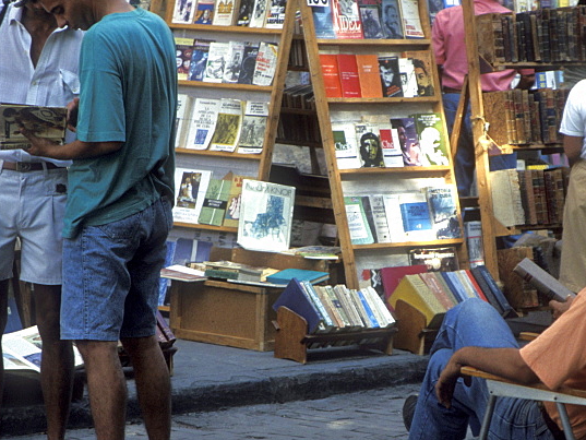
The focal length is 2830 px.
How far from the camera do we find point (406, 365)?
15.4 metres

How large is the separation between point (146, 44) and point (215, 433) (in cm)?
332

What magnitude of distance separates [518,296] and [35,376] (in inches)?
213

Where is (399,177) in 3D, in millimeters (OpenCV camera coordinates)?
(642, -256, 17011)

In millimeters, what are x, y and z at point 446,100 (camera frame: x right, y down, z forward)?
(1057, -817, 19447)

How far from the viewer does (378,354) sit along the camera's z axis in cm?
1585

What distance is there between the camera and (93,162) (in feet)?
31.9

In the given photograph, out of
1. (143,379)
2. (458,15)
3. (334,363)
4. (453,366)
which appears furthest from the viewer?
(458,15)

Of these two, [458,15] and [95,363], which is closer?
[95,363]

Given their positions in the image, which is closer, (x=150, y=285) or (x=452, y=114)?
(x=150, y=285)

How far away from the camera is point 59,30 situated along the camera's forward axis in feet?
34.1

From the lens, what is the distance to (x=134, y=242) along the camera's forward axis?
387 inches

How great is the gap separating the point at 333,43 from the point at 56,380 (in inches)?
250

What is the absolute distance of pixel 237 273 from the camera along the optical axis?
15.6 m

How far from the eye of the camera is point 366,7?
55.6ft

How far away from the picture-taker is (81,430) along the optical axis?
41.1 ft

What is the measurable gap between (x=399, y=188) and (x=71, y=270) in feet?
24.1

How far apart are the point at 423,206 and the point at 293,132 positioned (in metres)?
0.94

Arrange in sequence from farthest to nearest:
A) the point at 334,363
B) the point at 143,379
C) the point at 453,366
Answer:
the point at 334,363
the point at 143,379
the point at 453,366

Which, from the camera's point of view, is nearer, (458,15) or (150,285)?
(150,285)

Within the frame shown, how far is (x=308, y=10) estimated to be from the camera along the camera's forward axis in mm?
16141

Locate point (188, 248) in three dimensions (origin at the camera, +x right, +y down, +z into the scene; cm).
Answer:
(-62, 17, 1676)

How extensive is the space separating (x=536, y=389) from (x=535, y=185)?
9.62 m
